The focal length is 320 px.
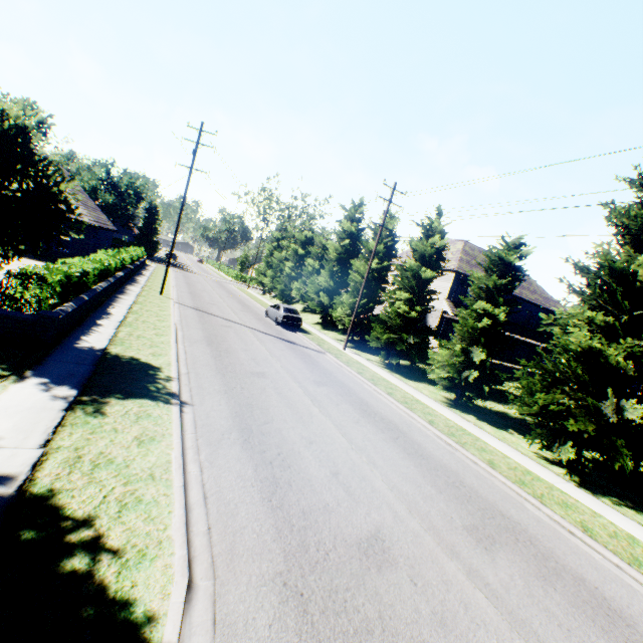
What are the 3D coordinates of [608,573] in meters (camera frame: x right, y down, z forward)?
(5.90, 5.18, 6.62)

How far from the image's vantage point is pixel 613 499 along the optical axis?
415 inches

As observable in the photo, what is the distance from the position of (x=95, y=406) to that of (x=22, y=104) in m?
8.62

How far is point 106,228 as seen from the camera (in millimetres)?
29125

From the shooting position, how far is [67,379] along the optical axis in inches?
302

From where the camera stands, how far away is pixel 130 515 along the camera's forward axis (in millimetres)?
4492

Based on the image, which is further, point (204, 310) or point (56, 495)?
point (204, 310)

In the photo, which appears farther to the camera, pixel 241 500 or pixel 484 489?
pixel 484 489

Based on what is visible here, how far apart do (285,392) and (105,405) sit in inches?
220

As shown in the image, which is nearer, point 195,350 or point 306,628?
point 306,628

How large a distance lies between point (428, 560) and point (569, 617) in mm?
2277

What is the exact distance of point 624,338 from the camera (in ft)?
37.1

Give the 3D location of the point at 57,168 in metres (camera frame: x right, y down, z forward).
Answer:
(-7.86, -4.56, 9.58)

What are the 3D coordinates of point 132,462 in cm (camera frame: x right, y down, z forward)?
(-326, 243, 554)

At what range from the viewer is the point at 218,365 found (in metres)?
12.1

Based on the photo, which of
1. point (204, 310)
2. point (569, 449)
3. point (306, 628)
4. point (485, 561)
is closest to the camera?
point (306, 628)

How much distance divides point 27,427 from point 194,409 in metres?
3.26

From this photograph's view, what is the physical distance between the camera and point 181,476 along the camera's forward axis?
18.2 feet

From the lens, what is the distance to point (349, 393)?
13.5 meters

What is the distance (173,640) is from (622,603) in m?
7.69

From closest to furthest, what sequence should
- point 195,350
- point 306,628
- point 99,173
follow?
point 306,628
point 195,350
point 99,173

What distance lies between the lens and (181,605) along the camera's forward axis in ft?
11.7

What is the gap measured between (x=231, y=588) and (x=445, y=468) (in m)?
6.97
